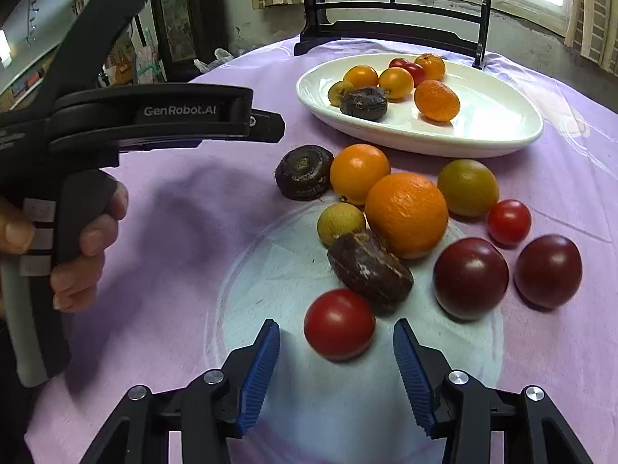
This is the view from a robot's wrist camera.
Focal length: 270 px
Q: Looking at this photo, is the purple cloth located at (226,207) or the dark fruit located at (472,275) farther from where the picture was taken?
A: The purple cloth
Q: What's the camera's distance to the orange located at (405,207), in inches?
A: 4.9 in
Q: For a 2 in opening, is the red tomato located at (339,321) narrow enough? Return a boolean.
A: True
